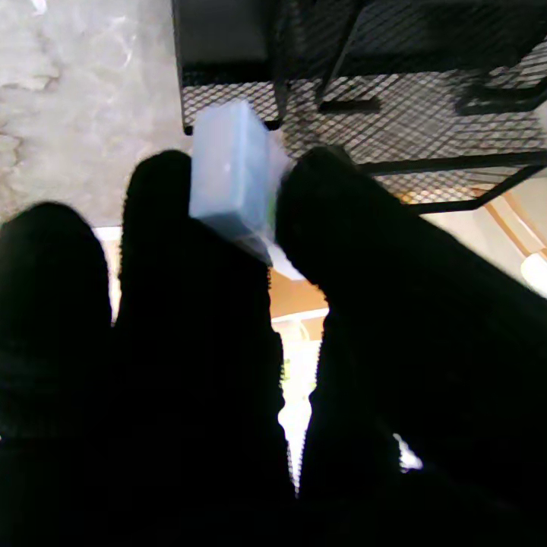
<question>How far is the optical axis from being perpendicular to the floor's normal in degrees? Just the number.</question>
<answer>13</answer>
